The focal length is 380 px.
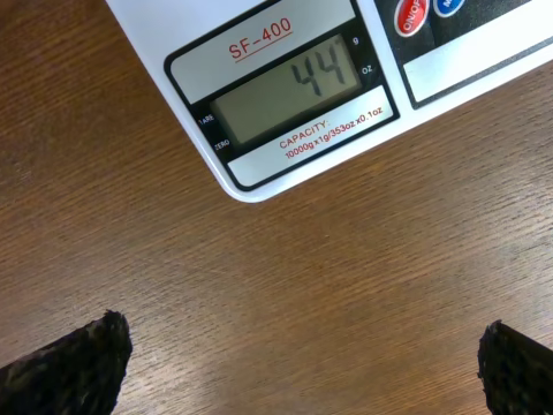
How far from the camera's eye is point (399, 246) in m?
0.17

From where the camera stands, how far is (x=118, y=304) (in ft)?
0.62

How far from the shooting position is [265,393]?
0.20 meters

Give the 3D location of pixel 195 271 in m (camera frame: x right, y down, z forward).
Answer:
(-0.038, 0.030, 0.181)

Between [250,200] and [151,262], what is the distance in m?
0.06

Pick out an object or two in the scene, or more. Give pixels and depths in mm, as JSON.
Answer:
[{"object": "scale", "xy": [288, 92], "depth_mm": 135}]

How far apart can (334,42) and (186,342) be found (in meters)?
0.16

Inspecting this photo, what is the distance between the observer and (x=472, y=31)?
0.12m

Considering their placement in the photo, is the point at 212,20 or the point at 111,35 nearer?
the point at 212,20

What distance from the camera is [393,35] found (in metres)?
0.13

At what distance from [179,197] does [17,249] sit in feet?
0.27

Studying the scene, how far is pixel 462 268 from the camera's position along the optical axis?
6.72 inches

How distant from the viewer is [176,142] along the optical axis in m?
0.16

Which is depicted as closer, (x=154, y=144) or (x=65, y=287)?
(x=154, y=144)

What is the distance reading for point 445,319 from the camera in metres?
0.18

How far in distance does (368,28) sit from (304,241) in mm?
92

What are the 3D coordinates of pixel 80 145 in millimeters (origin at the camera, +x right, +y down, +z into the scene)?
(-82, -26, 166)

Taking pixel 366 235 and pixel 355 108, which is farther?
pixel 366 235
